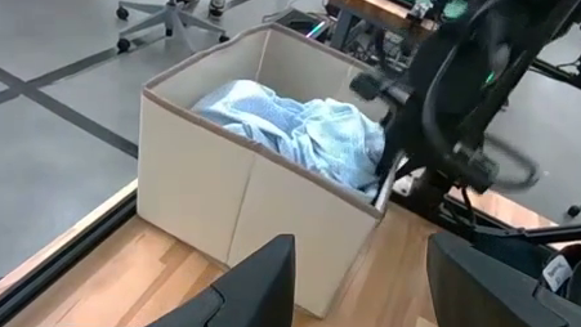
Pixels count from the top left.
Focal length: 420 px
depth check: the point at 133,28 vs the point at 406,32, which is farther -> It would be the point at 133,28.
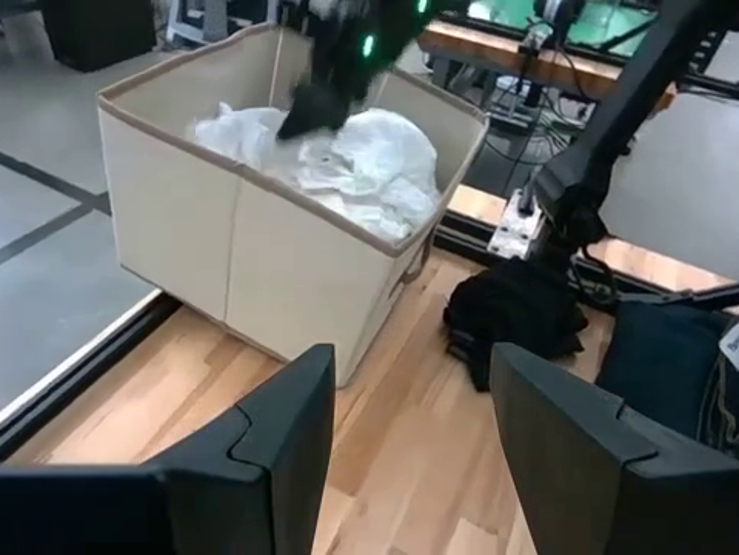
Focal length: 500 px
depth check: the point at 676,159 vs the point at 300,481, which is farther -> It would be the point at 676,159.
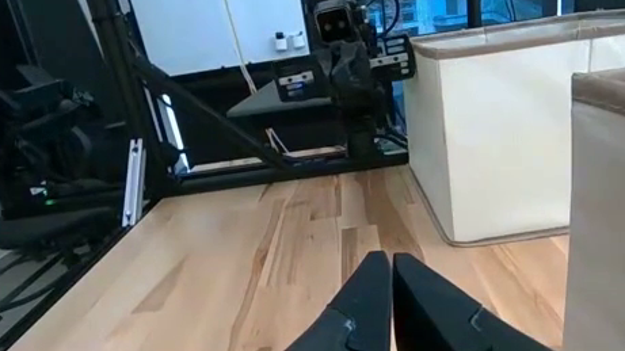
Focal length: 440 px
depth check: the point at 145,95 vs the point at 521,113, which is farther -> It would be the point at 145,95.
